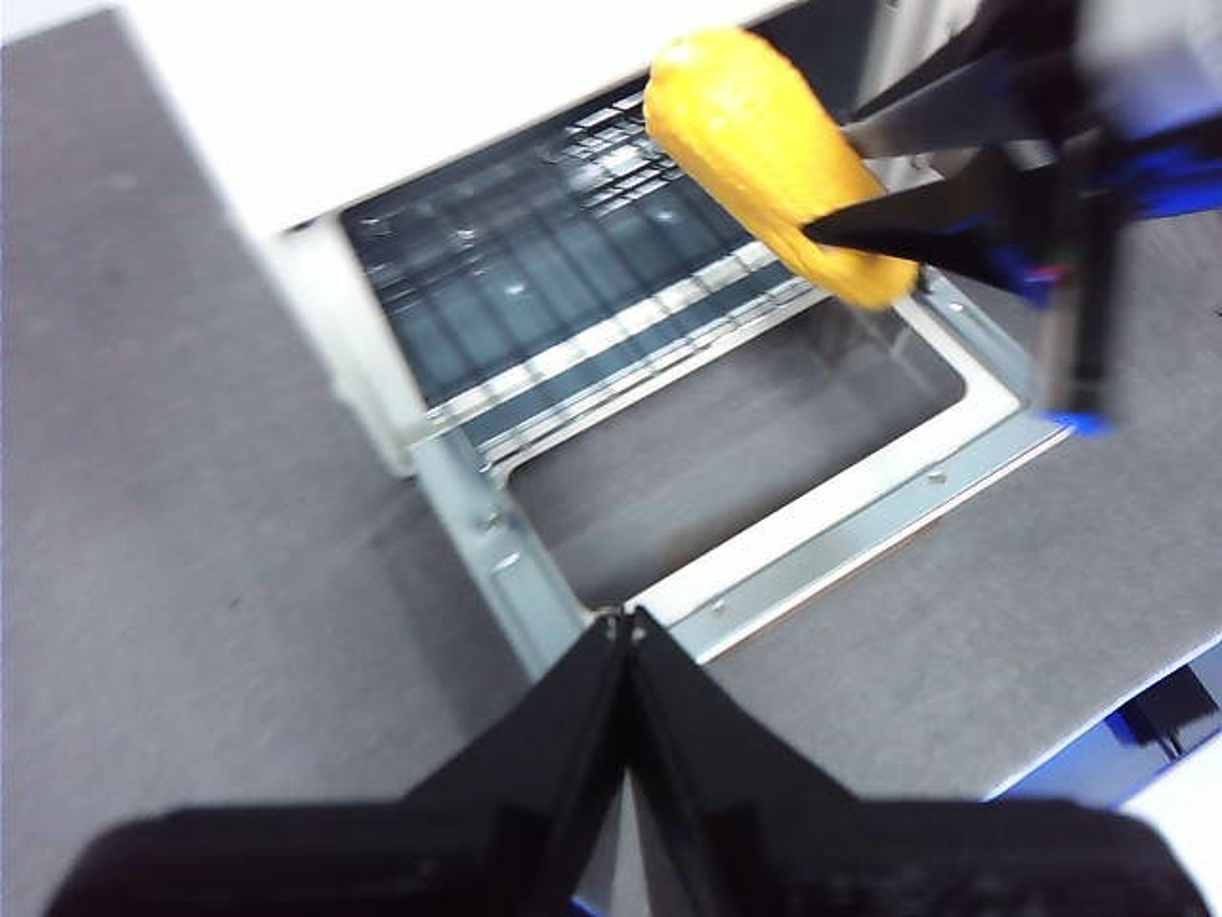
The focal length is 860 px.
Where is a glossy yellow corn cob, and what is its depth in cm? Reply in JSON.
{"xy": [736, 115], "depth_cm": 29.5}
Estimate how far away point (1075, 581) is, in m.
0.416
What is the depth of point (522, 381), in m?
0.431
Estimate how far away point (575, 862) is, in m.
0.084
